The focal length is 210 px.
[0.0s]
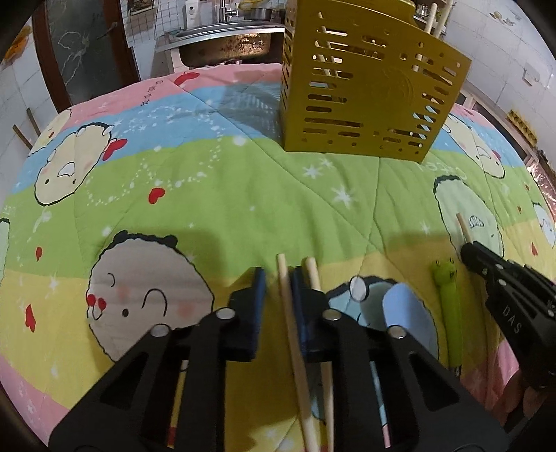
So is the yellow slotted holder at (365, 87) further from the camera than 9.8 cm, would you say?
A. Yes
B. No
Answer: A.
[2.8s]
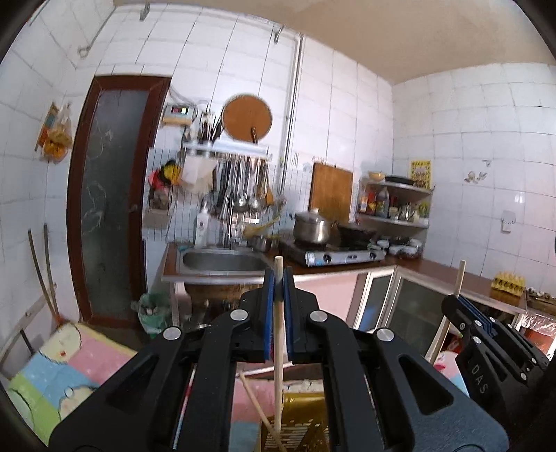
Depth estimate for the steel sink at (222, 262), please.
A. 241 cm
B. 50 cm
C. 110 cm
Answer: C.
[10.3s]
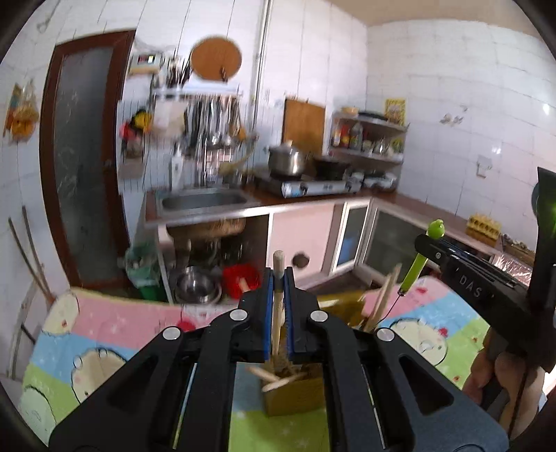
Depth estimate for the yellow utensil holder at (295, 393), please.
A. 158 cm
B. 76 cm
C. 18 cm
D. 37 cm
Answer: C.
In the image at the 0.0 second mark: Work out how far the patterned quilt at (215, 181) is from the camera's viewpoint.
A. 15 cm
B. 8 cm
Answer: A.
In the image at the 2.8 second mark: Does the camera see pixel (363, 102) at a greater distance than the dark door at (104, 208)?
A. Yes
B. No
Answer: A.
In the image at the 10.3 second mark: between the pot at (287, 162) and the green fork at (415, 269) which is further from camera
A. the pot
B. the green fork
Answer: A.
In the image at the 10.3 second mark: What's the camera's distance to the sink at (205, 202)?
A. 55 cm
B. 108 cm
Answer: B.
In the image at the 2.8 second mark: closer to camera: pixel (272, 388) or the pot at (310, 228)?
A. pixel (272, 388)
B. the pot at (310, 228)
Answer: A.
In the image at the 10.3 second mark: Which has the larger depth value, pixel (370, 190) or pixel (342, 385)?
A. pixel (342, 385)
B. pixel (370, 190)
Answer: B.
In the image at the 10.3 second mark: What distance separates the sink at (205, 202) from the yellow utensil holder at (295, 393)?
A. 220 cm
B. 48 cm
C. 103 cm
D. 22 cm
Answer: C.
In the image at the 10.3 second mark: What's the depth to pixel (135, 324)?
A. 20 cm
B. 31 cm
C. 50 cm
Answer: B.
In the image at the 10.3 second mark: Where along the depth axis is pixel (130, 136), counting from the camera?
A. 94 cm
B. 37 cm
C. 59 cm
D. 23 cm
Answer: A.
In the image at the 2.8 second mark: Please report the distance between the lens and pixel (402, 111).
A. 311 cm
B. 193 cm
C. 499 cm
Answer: B.
